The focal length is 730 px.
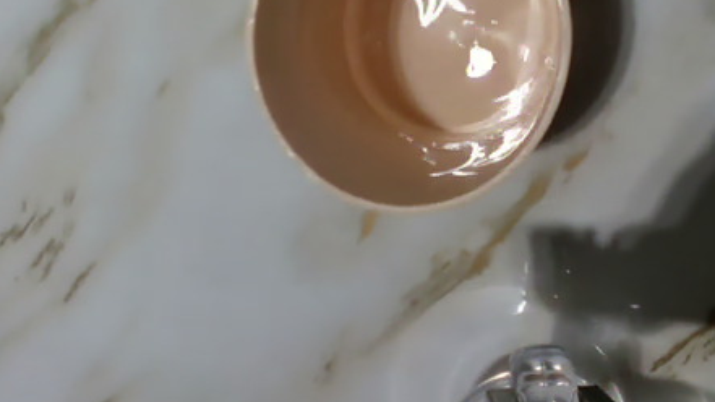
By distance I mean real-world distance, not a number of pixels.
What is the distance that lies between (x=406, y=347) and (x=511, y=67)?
0.130m

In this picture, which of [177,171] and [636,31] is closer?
[636,31]

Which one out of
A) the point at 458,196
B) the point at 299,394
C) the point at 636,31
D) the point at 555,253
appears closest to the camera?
the point at 458,196

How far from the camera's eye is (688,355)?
11.38 inches

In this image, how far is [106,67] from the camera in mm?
323

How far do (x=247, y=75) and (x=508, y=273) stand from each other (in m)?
0.135

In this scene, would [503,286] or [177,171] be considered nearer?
[503,286]

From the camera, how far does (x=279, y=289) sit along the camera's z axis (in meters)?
0.330

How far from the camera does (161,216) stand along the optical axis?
336 millimetres

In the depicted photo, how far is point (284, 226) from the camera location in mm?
322

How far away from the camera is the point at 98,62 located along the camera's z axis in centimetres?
32.4

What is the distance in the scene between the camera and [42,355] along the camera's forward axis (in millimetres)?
374

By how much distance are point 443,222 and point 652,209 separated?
83mm

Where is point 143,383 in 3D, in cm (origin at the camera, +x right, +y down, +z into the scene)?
(-10.3, 8.9, 36.4)

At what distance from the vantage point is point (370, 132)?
253mm

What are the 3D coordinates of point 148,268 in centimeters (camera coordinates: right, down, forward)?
(-9.5, 3.1, 34.5)

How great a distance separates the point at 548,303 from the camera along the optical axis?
0.299m

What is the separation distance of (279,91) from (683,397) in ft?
0.696

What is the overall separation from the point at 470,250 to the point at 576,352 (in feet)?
0.206

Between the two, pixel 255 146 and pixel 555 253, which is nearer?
pixel 555 253

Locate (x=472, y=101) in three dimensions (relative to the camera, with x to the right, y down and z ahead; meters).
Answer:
(0.044, -0.038, 0.279)

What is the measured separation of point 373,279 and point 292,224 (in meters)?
0.042

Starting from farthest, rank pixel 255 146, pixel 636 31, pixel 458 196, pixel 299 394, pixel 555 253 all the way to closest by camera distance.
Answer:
pixel 299 394 → pixel 255 146 → pixel 555 253 → pixel 636 31 → pixel 458 196
